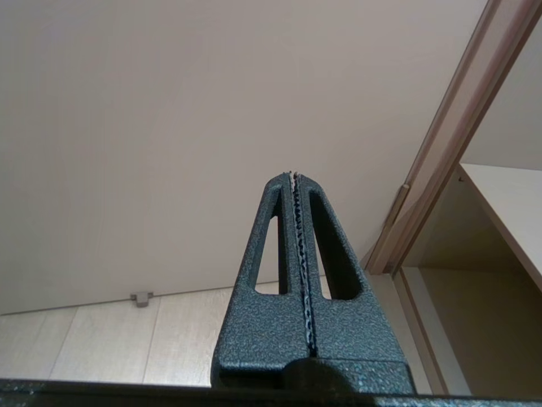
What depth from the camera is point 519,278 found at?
0.988 metres

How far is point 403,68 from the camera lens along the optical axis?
61.4cm

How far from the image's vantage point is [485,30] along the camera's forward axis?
0.588m

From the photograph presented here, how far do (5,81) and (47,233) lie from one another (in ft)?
0.962

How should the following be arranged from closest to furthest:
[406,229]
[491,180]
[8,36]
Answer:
[8,36] → [491,180] → [406,229]

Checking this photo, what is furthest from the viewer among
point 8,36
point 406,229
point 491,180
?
point 406,229

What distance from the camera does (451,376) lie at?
80.1cm

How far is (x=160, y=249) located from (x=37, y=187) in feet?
0.850

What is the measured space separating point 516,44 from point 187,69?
512 mm

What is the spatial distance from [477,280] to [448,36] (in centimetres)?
66.0

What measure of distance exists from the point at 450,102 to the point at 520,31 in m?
0.142

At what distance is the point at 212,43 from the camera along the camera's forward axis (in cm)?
51.3

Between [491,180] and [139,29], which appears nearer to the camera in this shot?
[139,29]

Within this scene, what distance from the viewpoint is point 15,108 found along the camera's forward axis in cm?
49.9

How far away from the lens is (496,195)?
2.188 feet

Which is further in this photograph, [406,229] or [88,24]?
[406,229]

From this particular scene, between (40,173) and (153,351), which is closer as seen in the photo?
(40,173)

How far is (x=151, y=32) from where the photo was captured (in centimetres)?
48.3

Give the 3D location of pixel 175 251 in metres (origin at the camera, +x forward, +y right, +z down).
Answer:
(0.775, -0.204, 0.102)

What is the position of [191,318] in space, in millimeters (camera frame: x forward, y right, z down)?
(837, -184, 266)

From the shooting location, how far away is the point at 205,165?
0.648m

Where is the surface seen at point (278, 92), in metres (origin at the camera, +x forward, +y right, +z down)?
(0.588, 0.011, -0.178)

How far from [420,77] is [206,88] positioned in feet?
1.196
